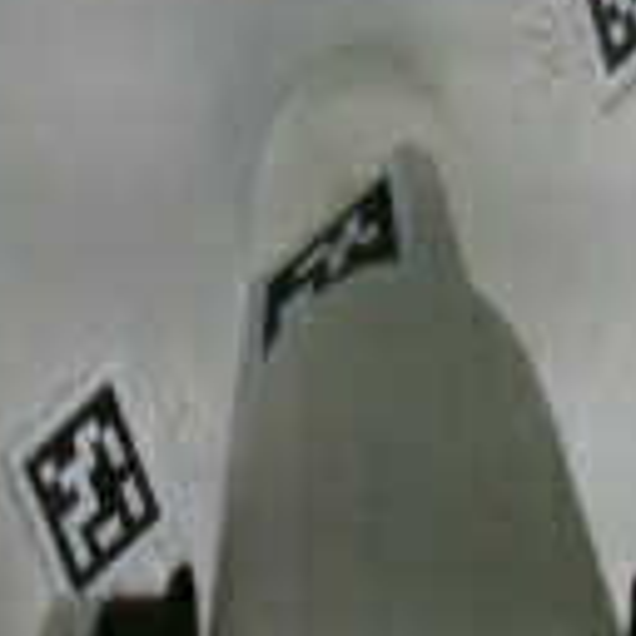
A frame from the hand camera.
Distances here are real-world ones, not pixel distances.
Distance of the spot at pixel (618, 131) relative to the spot at pixel (47, 474)?
about 4.8 in

Distance of the spot at pixel (211, 419) relative to the spot at pixel (568, 221)?
about 3.0 in

Distance of the spot at pixel (47, 494) relative to the spot at pixel (250, 186)?
about 2.2 in

Report the depth value at the spot at pixel (568, 206).
about 6.3 in

How far away does the spot at pixel (47, 474) sit from the point where this was shot?
about 6.5 in

What depth would a depth sensor at the camera report for the spot at pixel (250, 186)?
about 6.1 in

